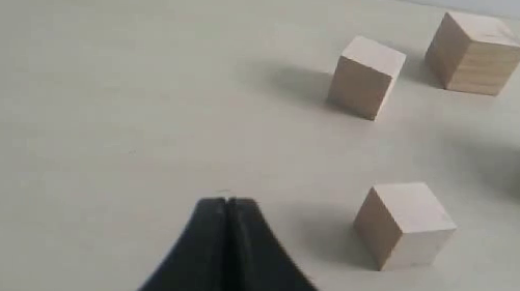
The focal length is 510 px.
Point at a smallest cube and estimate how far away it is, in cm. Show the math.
Position in the image: (405, 225)
Edge pixels: (379, 184), (427, 263)
Size in the image = √((427 - 379)² + (263 - 184)²) = 92 px
Physical size ≈ 5.9 cm
Depth = focal length · physical size / size in the image = 510 · 5.9 / 92 = 32.7 cm
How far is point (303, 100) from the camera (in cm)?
46.4
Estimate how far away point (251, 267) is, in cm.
8.6
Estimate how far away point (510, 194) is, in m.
0.41
